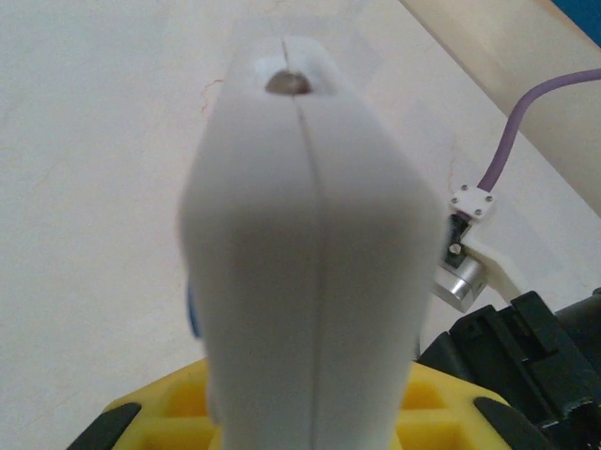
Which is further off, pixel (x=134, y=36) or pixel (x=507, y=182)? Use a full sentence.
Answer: Of pixel (x=134, y=36) and pixel (x=507, y=182), the one with the larger depth is pixel (x=507, y=182).
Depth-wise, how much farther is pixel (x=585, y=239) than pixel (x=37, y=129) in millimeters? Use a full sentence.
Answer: How much farther pixel (x=585, y=239) is than pixel (x=37, y=129) from the camera: 251 mm.
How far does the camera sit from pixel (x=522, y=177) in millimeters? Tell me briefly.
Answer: The camera depth at pixel (x=522, y=177) is 485 mm.
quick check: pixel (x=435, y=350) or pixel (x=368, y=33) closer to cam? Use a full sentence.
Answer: Of pixel (x=435, y=350) and pixel (x=368, y=33), the lower depth value goes to pixel (x=435, y=350).
